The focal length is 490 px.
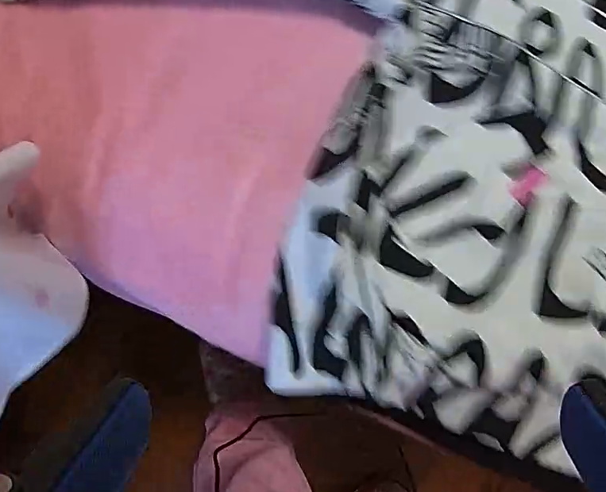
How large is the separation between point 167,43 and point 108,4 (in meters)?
0.075

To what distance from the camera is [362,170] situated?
344 millimetres

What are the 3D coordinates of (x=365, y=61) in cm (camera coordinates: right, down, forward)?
(4.7, -14.5, 36.7)

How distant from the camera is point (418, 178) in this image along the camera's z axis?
0.360 m

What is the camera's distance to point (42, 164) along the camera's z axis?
0.351 meters

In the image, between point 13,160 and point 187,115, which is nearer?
point 13,160

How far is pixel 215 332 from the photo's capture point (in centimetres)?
37.5

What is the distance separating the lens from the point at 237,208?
353 millimetres

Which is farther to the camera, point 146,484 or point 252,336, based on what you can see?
point 146,484

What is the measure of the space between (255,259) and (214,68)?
0.497 feet

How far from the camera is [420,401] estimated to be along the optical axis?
0.339 metres

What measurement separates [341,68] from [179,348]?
712mm

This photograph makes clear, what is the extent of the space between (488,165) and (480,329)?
5.11 inches

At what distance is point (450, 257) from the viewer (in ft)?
1.151

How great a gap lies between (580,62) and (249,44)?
300 mm

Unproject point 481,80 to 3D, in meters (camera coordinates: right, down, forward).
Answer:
(0.145, -0.137, 0.370)

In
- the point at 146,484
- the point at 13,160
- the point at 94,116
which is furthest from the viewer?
the point at 146,484

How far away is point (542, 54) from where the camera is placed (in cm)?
37.8

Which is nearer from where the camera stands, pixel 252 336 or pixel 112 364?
pixel 252 336

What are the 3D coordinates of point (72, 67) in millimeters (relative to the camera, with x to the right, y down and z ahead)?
(-192, -145, 355)

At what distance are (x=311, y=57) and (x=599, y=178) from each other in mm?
265

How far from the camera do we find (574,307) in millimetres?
333

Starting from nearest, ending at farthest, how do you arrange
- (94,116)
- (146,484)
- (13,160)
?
(13,160) < (94,116) < (146,484)
